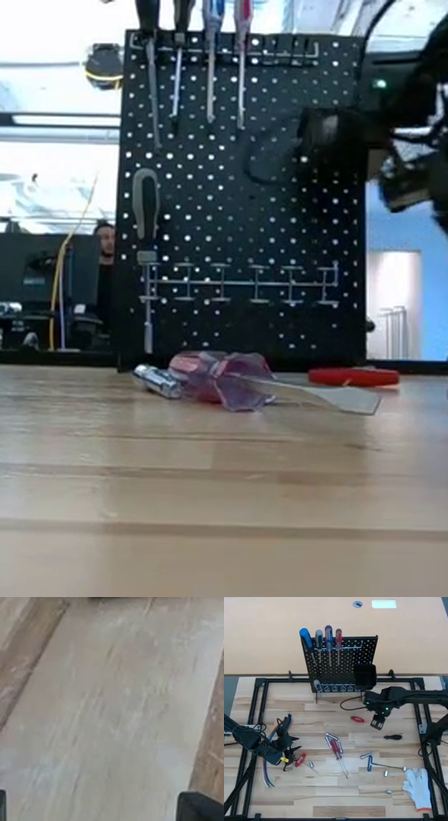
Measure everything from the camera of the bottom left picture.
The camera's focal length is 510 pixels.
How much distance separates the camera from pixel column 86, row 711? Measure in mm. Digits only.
192

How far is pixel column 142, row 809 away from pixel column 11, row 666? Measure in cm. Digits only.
8.1

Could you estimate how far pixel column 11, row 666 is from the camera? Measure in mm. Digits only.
205

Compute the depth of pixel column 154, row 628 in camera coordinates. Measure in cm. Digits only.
21.9

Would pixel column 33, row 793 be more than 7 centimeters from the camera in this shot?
yes

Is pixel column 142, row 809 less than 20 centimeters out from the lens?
yes

